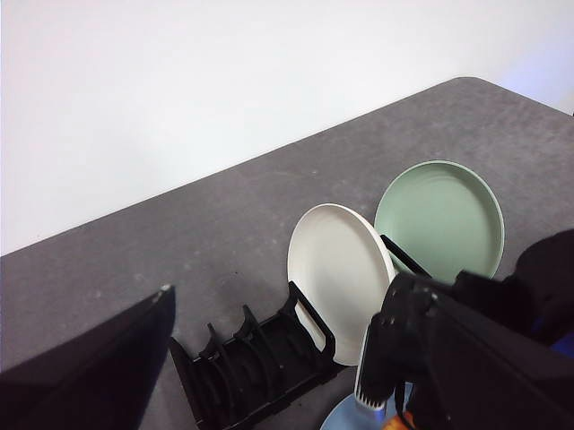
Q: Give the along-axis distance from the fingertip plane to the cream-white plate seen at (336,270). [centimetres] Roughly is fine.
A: 36 centimetres.
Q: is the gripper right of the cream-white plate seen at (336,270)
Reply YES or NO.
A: NO.
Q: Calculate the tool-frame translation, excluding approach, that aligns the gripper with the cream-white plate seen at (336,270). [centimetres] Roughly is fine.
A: Right 6 centimetres / down 18 centimetres.
